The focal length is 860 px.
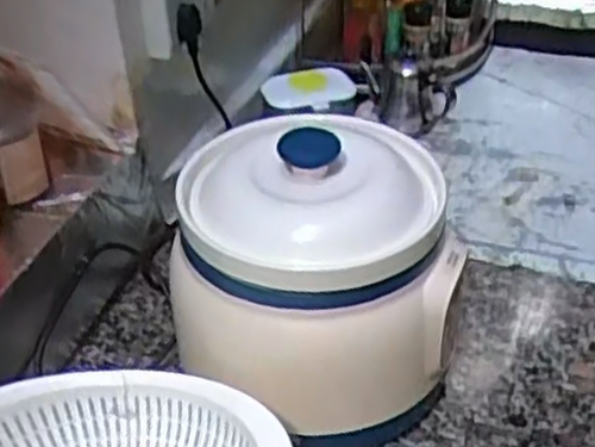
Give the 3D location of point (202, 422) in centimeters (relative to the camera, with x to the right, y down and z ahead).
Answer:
(-7.3, 15.3, 65.5)

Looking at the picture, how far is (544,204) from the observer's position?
100.4 centimetres

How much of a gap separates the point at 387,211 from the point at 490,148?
1.776 feet

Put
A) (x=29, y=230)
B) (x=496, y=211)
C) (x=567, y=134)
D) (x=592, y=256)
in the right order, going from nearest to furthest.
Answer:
(x=29, y=230), (x=592, y=256), (x=496, y=211), (x=567, y=134)

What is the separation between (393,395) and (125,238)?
1.205 ft

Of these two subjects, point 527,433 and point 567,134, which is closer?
point 527,433

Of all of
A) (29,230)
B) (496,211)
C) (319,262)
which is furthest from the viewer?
(496,211)

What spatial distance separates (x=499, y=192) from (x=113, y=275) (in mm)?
471

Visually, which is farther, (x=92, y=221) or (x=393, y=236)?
(x=92, y=221)

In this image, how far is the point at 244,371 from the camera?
65.3 cm

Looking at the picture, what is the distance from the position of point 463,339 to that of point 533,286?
0.363 ft

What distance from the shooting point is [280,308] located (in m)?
0.600

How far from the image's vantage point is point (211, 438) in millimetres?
650

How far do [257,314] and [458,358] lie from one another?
0.254 meters

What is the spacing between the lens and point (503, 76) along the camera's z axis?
4.091 feet

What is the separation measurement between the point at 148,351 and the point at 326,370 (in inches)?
9.29

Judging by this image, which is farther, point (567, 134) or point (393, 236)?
point (567, 134)

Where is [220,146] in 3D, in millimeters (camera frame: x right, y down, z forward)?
(-62, -62, 695)

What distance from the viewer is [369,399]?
2.156ft

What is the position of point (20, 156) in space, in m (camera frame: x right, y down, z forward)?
(-0.235, -0.056, 0.740)

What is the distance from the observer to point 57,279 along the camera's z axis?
0.793m

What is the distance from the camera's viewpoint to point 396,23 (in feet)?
4.006

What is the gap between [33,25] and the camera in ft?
2.702
